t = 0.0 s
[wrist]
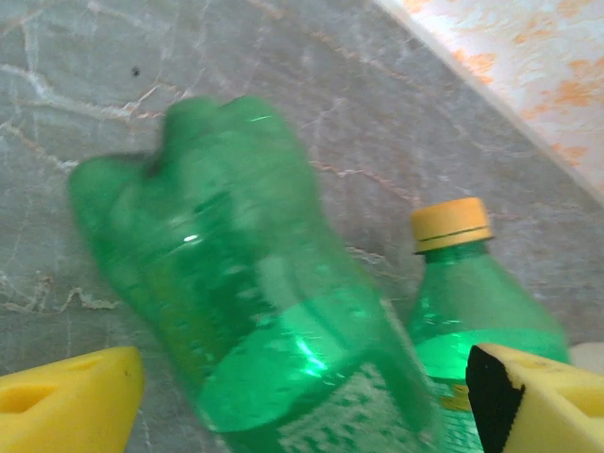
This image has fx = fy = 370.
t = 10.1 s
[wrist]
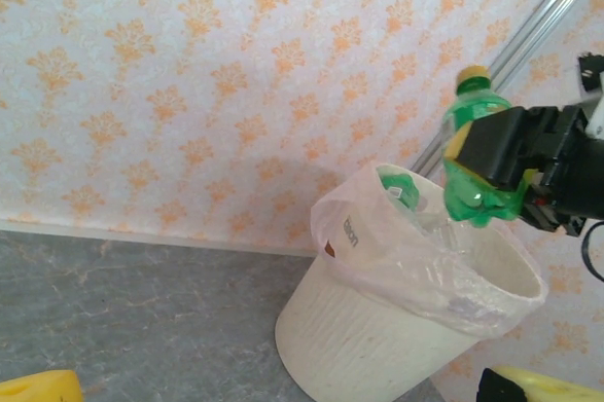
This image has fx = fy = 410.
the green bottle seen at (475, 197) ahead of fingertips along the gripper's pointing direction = 27.9 centimeters
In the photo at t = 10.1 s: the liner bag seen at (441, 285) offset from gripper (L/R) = 17.2 centimeters to the right
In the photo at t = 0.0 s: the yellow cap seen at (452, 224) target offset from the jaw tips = 5.9 centimeters to the right / 0.9 centimeters up / 6.4 centimeters forward
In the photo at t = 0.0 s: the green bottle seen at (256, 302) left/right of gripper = Left
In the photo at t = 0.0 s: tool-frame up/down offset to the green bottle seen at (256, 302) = 2.2 centimeters up
